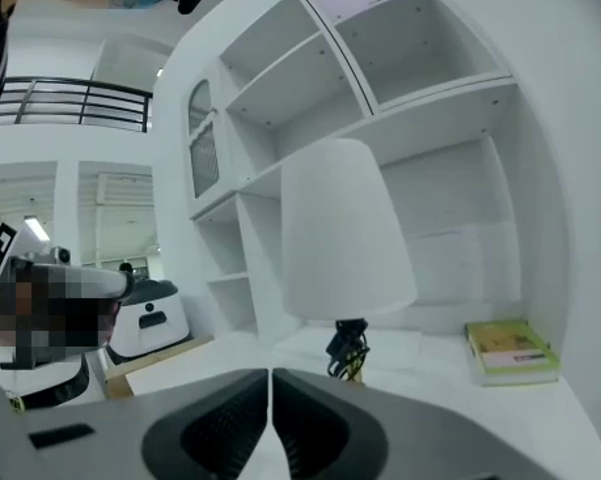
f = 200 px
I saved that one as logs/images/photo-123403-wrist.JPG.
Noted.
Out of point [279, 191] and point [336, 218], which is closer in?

Point [336, 218].

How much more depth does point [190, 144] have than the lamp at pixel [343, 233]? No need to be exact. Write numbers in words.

Five hundred twenty-seven millimetres.

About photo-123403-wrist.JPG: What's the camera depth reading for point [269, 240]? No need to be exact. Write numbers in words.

Six hundred thirty-five millimetres.

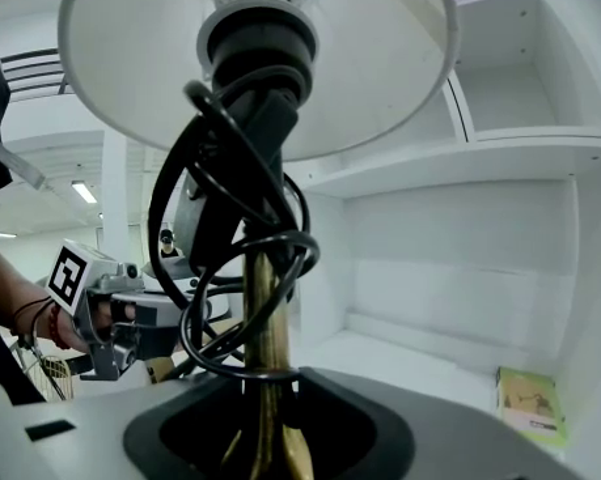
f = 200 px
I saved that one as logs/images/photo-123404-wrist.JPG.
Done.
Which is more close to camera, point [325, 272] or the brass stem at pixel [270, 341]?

The brass stem at pixel [270, 341].

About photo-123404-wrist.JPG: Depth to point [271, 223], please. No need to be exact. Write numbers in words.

Ninety-six millimetres.

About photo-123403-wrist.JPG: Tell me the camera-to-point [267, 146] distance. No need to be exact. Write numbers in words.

Seven hundred fifty-four millimetres.

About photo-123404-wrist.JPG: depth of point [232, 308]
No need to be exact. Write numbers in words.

One thousand two hundred sixty-three millimetres.

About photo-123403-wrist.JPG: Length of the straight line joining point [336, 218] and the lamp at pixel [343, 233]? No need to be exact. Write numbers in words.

Fifteen millimetres.

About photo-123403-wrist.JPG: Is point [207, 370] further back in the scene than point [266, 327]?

No.

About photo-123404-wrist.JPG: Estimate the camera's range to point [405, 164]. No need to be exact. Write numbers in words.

Three hundred seventy-eight millimetres.

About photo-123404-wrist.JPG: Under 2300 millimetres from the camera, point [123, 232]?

Yes.

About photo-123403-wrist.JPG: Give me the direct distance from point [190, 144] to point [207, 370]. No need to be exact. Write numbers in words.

Eight hundred thirty-one millimetres.

